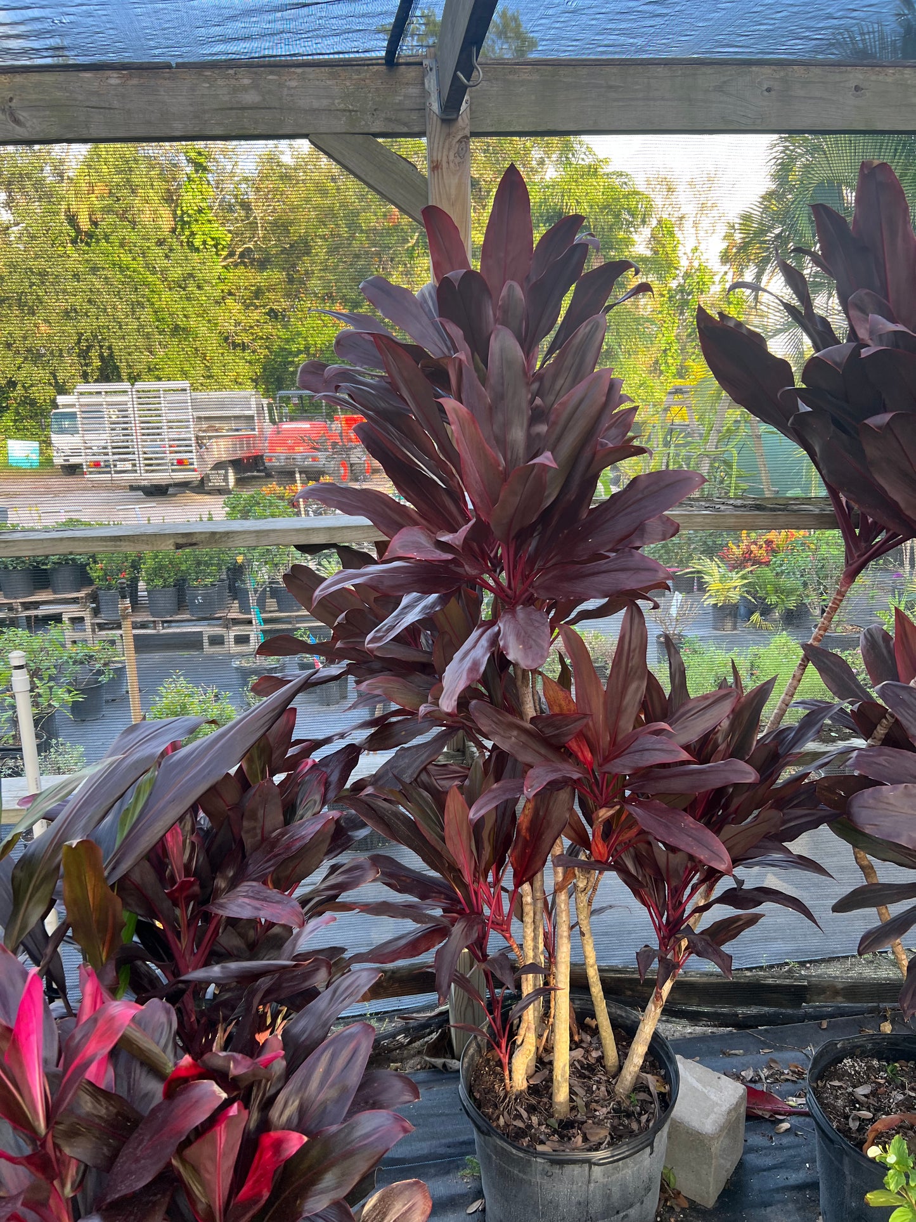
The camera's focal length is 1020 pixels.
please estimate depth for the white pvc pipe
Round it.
approximately 6 feet
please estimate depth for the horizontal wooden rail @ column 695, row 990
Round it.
approximately 7 feet
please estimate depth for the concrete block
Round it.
approximately 6 feet
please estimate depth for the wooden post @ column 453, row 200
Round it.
approximately 6 feet
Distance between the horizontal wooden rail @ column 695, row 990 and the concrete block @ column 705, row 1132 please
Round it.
approximately 2 feet
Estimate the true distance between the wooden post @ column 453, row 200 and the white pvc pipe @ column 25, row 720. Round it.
approximately 4 feet
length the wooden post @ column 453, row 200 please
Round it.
approximately 6 feet
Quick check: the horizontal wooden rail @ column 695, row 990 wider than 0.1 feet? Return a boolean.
true
